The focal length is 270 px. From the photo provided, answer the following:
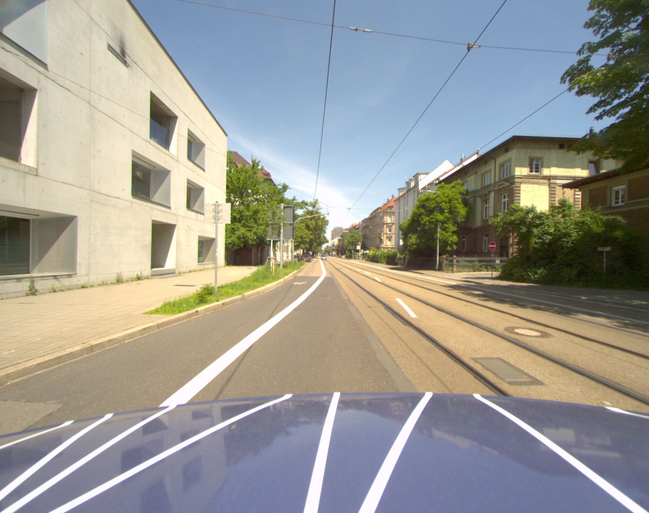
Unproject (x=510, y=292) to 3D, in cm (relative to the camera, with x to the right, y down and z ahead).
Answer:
(857, 168, 1210)

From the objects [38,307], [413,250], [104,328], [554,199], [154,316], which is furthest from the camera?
[413,250]

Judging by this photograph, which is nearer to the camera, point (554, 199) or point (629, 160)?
point (629, 160)

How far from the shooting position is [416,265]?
36441mm

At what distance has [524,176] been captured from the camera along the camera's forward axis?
25.5 meters

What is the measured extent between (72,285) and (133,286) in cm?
224

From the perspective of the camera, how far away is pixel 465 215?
2999cm

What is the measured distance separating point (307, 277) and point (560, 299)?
1433 cm

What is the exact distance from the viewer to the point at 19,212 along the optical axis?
8496 millimetres

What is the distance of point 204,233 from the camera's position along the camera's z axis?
2105 centimetres

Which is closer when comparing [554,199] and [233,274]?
[233,274]

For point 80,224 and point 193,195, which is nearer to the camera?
point 80,224

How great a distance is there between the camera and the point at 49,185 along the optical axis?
939 cm

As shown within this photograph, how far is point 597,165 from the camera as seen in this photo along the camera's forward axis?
84.9ft

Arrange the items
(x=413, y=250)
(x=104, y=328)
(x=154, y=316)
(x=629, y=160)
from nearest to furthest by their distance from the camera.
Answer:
(x=104, y=328) → (x=154, y=316) → (x=629, y=160) → (x=413, y=250)

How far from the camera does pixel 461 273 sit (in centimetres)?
2462

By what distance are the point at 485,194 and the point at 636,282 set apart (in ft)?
64.5

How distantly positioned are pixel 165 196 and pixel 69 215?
20.8 feet

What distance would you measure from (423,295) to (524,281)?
1054 cm

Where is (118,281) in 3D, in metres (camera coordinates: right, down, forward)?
(-8.94, 1.09, 12.33)

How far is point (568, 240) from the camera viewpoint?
1478 centimetres

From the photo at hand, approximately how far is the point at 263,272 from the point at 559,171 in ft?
96.9

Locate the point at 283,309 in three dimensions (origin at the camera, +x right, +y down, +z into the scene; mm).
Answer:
(-1258, 1682, 8643)
